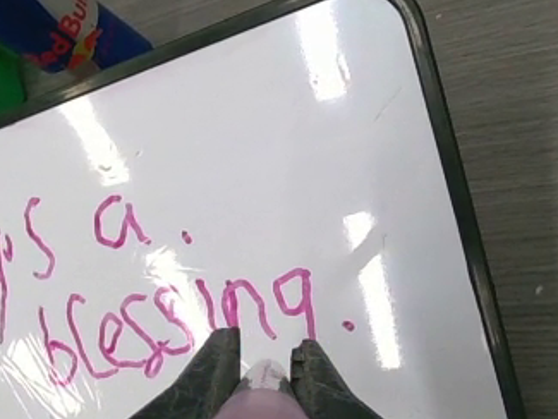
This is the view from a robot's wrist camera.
**Where along the depth axis is the point at (x=510, y=196), counting from the camera? In cm, please.**
The depth is 29.8 cm.

**Camera distance of the point at (x=194, y=150)? In cm, please.**
Around 23.5 cm.

**Can you tell how far the point at (x=215, y=188) is from the camera? In cm, please.**
Somewhere near 23.5 cm.

**What depth does the camera see the point at (x=102, y=210) at? In cm, please.**
Close to 25.2 cm.

**How far back from the lens is the point at (x=318, y=273)? In cm, please.**
The depth is 22.9 cm.

**Checking: how far is the point at (x=220, y=174) from my camera right now? In cm, please.**
It's 23.4 cm away.

**How far into the scene is the point at (x=421, y=328), counting from the camera? In cm, please.**
22.1 cm or so.

**Distance between the point at (x=510, y=196) and the point at (x=318, y=273) please
In cm, please.**
I get 11.6 cm.

